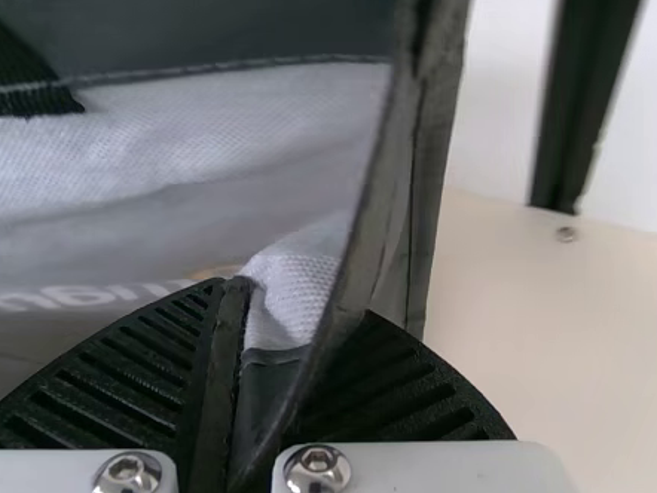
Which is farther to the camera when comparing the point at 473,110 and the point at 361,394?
the point at 473,110

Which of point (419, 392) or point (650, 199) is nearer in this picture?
point (419, 392)

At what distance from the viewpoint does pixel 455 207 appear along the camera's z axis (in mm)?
509

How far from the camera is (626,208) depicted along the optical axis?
1.474ft

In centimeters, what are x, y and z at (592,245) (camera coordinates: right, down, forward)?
(20.6, 0.0, 46.7)

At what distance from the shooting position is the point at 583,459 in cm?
39.4

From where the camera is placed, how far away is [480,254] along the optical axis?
0.482m

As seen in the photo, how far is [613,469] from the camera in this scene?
388 millimetres

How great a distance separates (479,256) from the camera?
48.2 centimetres

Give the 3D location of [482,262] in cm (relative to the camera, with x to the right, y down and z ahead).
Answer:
(12.4, 1.3, 47.9)

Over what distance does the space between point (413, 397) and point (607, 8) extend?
303 mm

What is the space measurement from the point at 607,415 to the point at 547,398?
1.52 inches

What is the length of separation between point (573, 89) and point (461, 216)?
157 mm

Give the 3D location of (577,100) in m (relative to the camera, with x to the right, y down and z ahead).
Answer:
(0.156, -0.092, 0.375)

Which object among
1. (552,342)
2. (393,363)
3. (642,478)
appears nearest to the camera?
(393,363)

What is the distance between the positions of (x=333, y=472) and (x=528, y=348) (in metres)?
0.404

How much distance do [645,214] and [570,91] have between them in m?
0.136

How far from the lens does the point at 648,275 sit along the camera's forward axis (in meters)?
0.446

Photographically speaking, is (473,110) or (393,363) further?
(473,110)

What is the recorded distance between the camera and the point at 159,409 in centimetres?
7.9

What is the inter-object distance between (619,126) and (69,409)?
1.275 feet

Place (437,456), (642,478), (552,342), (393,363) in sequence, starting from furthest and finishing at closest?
(552,342) > (642,478) > (393,363) > (437,456)

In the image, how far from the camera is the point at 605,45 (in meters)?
0.333
